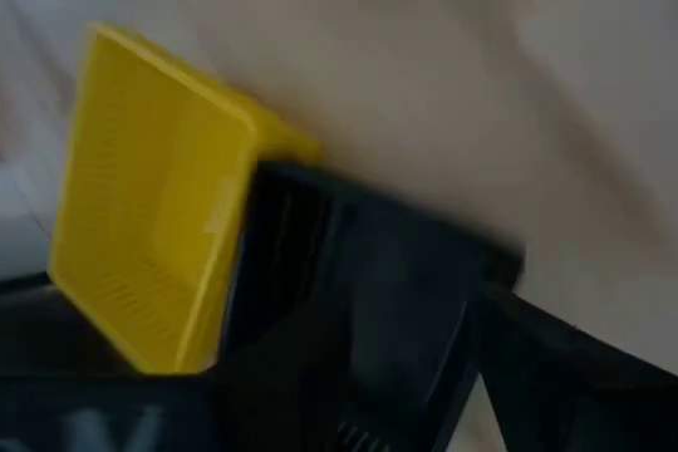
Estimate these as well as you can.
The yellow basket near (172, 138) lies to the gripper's left.
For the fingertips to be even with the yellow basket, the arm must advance 0.161 m.
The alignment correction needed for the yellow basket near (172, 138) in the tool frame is 0.142 m left and 0.023 m up.
